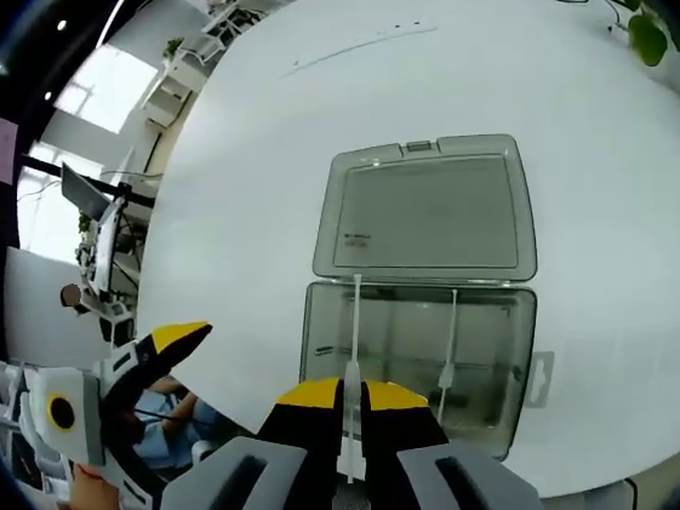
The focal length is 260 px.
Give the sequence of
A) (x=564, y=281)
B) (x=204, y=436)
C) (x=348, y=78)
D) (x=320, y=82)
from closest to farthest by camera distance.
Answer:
(x=564, y=281) < (x=348, y=78) < (x=320, y=82) < (x=204, y=436)

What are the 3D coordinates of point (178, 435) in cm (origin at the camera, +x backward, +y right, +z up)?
(-61.2, -59.3, -63.5)

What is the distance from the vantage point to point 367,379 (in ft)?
0.644

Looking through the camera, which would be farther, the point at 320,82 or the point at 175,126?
the point at 175,126

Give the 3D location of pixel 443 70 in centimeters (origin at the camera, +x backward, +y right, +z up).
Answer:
(-22.4, 11.5, 21.6)

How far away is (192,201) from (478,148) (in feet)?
1.543

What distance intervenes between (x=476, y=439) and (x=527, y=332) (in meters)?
0.100

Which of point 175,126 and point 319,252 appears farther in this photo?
point 175,126

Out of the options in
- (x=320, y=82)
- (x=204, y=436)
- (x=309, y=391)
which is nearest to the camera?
(x=309, y=391)

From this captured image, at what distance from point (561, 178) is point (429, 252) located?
0.139 meters

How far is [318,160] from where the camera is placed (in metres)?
0.278

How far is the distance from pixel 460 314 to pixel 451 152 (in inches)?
4.99

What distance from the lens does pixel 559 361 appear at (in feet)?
0.407

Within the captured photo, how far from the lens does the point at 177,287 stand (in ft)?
1.290

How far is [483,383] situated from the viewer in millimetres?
150

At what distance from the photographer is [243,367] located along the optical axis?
273 millimetres

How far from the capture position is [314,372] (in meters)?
0.188

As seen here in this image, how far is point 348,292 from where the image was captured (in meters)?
0.221

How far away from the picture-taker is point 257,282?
28.4 cm

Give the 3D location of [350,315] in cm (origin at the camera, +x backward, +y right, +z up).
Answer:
(-21.6, 0.9, -5.2)

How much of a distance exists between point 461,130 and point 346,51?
0.260m

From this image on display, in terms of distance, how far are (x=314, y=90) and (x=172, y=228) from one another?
387 mm
